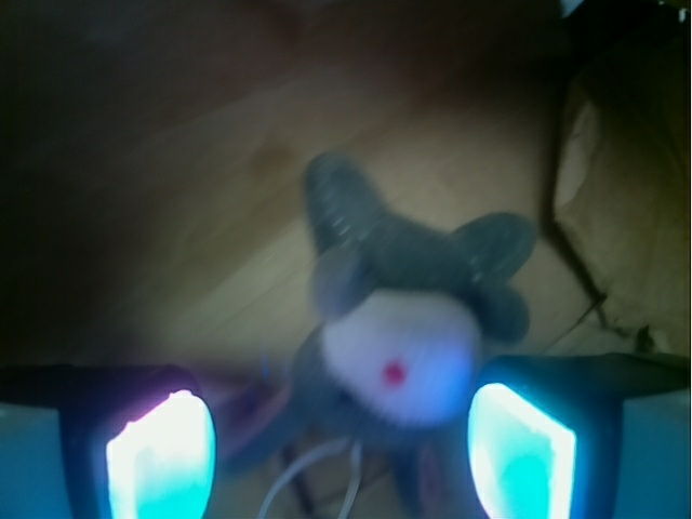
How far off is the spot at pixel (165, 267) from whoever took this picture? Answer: approximately 0.092 m
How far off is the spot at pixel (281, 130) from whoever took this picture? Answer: approximately 0.090 m
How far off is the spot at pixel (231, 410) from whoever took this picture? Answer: approximately 0.094 m
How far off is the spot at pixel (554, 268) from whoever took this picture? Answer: approximately 0.101 m
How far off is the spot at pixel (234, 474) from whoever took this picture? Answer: approximately 0.093 m
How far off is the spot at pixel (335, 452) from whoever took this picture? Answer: approximately 0.094 m
